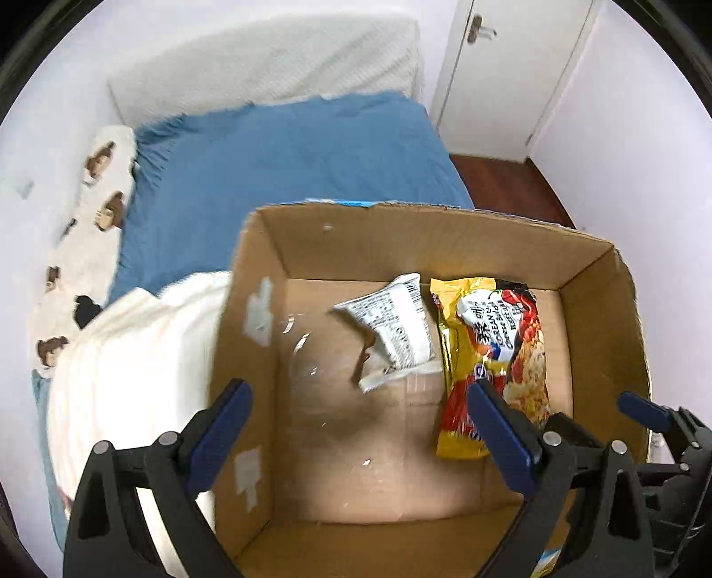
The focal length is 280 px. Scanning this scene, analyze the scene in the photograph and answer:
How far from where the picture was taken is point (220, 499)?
0.107 meters

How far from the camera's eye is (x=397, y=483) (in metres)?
0.181

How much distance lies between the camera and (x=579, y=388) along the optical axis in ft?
0.672

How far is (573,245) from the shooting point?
0.187 meters

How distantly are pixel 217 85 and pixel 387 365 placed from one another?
1310mm

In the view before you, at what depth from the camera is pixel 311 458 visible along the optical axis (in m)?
0.190

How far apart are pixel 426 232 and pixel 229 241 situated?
609mm

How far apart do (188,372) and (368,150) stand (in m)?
0.833

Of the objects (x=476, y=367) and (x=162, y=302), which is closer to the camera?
(x=476, y=367)

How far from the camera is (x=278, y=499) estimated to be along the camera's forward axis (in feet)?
0.574

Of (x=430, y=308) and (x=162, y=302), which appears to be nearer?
(x=430, y=308)

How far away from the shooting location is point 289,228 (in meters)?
0.194

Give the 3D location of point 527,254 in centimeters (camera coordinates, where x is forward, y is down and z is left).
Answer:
(20.8, -3.2, -15.2)

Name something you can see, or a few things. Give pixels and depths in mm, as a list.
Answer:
- blue bed cover (289, 159): 789 mm

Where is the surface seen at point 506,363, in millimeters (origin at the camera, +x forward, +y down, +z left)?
(188, 58, -119)

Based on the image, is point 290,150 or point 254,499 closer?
point 254,499

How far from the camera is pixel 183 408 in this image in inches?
7.16

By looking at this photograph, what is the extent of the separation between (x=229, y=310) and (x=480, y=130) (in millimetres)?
1823
